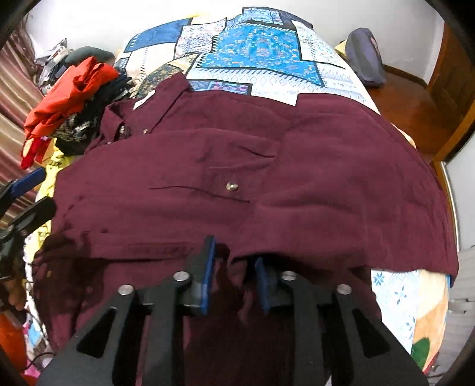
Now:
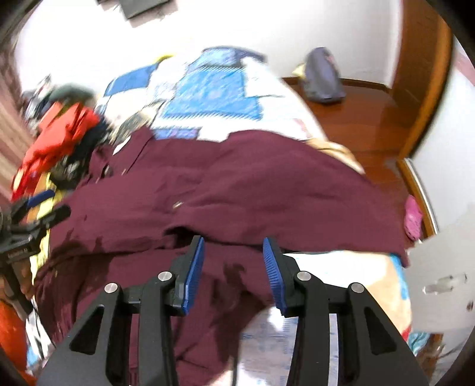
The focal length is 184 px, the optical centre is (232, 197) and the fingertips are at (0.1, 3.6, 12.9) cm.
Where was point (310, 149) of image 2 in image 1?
[401, 136]
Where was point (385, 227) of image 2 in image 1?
[447, 243]
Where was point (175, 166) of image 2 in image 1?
[222, 128]
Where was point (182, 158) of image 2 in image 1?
[231, 117]
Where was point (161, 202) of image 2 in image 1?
[206, 180]
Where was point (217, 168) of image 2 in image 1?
[298, 141]
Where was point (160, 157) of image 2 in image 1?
[199, 115]
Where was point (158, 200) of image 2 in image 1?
[200, 176]
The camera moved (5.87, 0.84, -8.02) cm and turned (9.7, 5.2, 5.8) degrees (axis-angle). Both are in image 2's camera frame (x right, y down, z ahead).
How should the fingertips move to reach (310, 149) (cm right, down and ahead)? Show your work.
Match in image 1: (401, 136)
Lens distortion: too large to triangulate
Estimated depth ≈ 25.0 cm
Right of the camera ≈ 11.8 cm
Down from the camera ≈ -7.2 cm
From the fingertips = (right, down, depth) - fingertips = (11.8, -7.2, 25.0) - (0.1, 3.6, 12.9) = (11.7, -10.8, 12.1) cm
Is that point where the fingertips would close? no
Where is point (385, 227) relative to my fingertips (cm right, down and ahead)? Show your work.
Match in image 1: (447, 243)
Lens distortion: too large to triangulate
Estimated depth ≈ 19.6 cm
Right of the camera ≈ 22.4 cm
Down from the camera ≈ 4.3 cm
From the fingertips = (right, down, depth) - fingertips = (22.4, 4.3, 19.6) - (0.1, 3.6, 12.9) = (22.3, 0.7, 6.7) cm
Is that point where the fingertips would close? no
